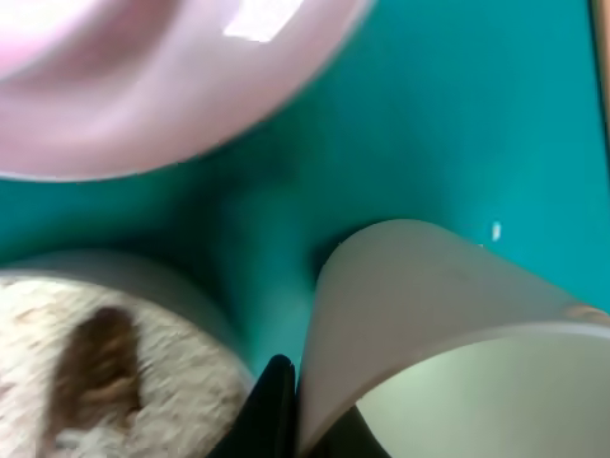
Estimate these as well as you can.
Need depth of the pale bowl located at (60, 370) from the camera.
It's about 5.0 inches away.
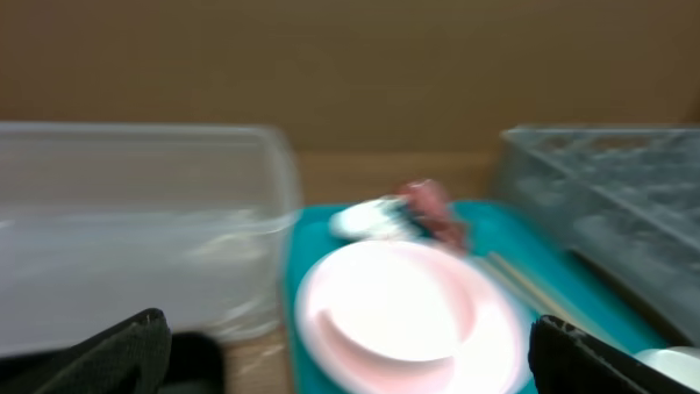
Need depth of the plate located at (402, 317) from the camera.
It's about 10.7 inches away.
